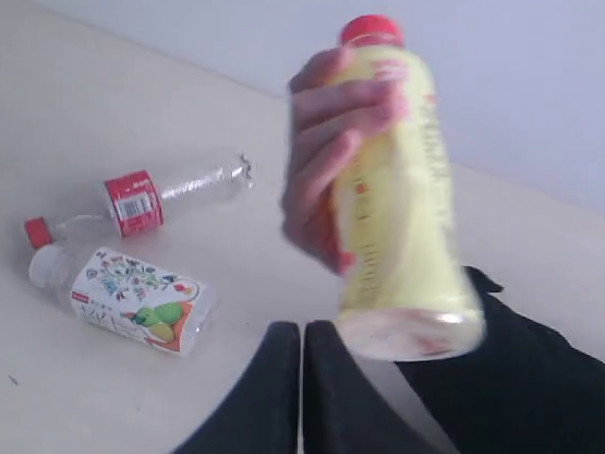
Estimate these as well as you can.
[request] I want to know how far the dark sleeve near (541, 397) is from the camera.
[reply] 0.35 m.
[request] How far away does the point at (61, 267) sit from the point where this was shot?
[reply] 0.51 m.
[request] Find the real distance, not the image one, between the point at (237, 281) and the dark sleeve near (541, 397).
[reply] 0.32 m.
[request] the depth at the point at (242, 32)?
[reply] 0.72 m.
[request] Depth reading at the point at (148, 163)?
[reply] 0.67 m.
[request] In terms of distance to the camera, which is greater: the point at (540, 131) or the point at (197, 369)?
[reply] The point at (540, 131).
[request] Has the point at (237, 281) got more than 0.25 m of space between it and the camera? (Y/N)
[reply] Y.
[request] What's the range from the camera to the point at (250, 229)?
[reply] 0.62 m.
